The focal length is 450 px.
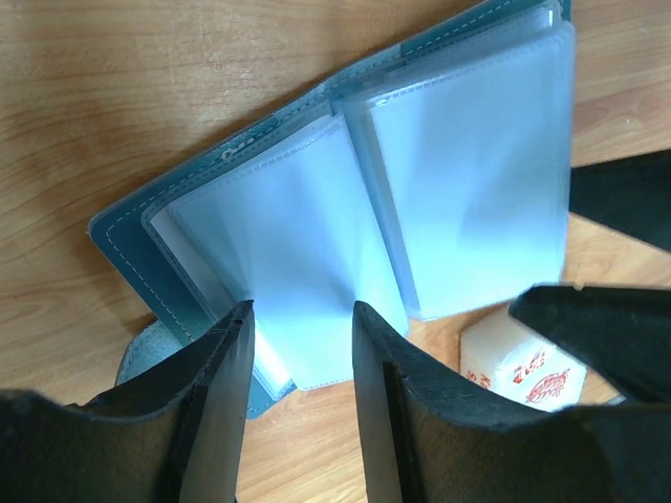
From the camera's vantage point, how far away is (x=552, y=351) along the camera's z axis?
0.728 ft

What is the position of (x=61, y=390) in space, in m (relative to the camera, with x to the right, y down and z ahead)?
(-0.085, 0.043, 0.134)

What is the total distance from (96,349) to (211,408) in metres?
0.077

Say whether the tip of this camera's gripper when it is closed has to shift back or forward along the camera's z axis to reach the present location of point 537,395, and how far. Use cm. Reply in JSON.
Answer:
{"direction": "forward", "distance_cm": 9.3}

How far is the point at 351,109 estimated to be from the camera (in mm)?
125

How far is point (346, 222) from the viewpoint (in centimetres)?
14.0

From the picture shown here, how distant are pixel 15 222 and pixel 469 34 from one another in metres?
0.135

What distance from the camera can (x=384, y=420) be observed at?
0.087 m

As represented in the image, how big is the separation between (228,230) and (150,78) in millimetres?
43

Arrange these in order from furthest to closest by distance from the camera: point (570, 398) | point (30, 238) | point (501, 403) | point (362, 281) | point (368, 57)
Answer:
point (570, 398) → point (362, 281) → point (368, 57) → point (30, 238) → point (501, 403)

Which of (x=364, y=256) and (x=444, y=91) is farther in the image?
(x=364, y=256)

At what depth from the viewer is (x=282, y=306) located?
14.8cm

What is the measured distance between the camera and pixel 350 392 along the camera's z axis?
209mm

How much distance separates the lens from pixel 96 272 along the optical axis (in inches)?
4.84

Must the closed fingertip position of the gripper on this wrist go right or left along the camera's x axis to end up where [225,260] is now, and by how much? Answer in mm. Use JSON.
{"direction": "left", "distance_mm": 21}

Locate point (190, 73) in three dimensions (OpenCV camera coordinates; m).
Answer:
(-0.037, -0.045, 0.112)

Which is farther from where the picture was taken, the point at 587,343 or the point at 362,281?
the point at 362,281

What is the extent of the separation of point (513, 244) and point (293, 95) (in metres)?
0.089

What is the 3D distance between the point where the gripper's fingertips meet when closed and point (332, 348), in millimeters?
25

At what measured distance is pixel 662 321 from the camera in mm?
107

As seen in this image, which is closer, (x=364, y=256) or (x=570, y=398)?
(x=364, y=256)

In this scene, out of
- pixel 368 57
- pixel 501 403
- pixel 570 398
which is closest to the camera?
pixel 501 403

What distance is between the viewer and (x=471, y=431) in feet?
0.147

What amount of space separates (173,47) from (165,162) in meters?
0.029

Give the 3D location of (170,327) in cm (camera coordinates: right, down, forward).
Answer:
(-5.0, 2.3, 13.5)

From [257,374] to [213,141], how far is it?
8.5 cm

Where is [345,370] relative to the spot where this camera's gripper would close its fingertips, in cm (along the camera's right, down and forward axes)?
(1.5, 2.6, 2.4)
